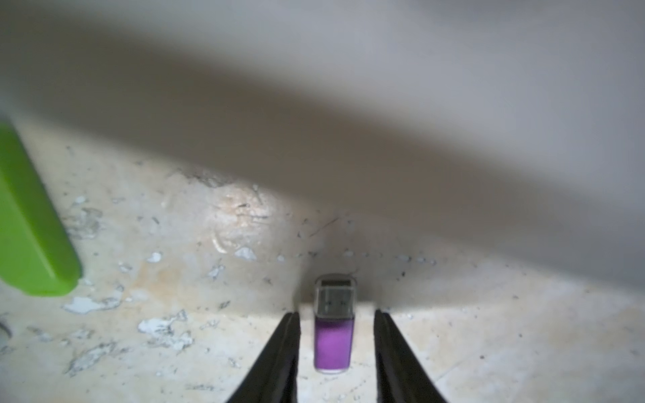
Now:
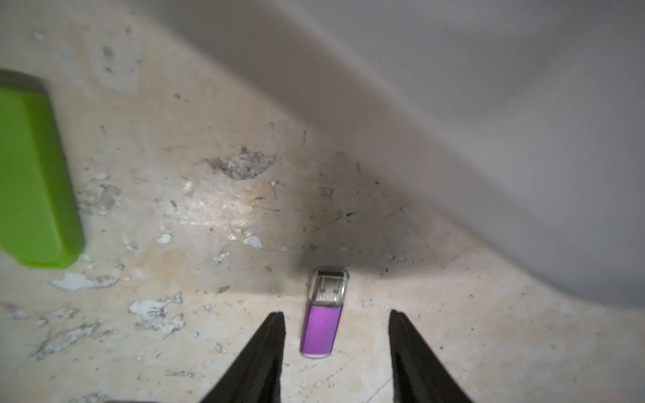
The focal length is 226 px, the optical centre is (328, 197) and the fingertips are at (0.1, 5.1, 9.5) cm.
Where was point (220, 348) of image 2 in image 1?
[233, 362]
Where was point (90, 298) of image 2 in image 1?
[101, 319]
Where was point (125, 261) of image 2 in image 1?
[123, 283]
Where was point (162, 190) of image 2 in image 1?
[141, 207]
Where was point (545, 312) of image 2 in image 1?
[621, 312]
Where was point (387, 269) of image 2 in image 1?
[404, 272]
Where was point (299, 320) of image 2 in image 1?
[310, 333]
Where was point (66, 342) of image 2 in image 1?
[90, 360]
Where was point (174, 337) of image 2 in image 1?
[186, 353]
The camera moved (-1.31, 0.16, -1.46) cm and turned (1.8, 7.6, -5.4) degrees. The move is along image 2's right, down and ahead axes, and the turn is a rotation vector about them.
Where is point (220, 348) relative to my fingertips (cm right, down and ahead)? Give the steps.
Same point in image 1: (233, 362)
Lens distortion: small
Without the rotation = (233, 362) rotated by (-1.8, -7.6, 5.4) degrees = (175, 374)
Disparity in x = 175 − 220 = -45 px
Pixels from centre = 175 − 328 = -153 px
Depth = (focal length × move right − pixels from centre × move ahead) ÷ disparity = (226 × (-1.31) − (-153) × (-1.46)) ÷ (-45) = (-296.06 − 223.38) ÷ (-45) = -519.44 ÷ (-45) = 11.5 cm
Right of the camera ≈ -5.5 cm
Down from the camera ≈ 7.2 cm
From the fingertips = (right, down, depth) − fingertips = (-5.5, 7.2, 11.5) − (0.1, 5.1, 9.5) = (-5.6, 2.1, 2.0) cm
Between the fingers? no
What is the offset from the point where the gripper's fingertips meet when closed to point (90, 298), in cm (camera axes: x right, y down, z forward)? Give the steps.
Same point in image 1: (101, 319)
Lens distortion: small
Without the rotation = (101, 319) rotated by (-1.8, -7.6, 5.4) degrees = (12, 322)
Disparity in x = 12 − 90 = -78 px
Pixels from centre = 12 − 328 = -316 px
Depth = (focal length × move right − pixels from centre × move ahead) ÷ disparity = (226 × (-1.31) − (-316) × (-1.46)) ÷ (-78) = (-296.06 − 461.36) ÷ (-78) = -757.42 ÷ (-78) = 9.7 cm
Right of the camera ≈ -10.2 cm
Down from the camera ≈ 4.0 cm
From the fingertips = (right, down, depth) − fingertips = (-10.2, 4.0, 9.7) − (0.1, 5.1, 9.5) = (-10.3, -1.1, 0.2) cm
Between the fingers? no
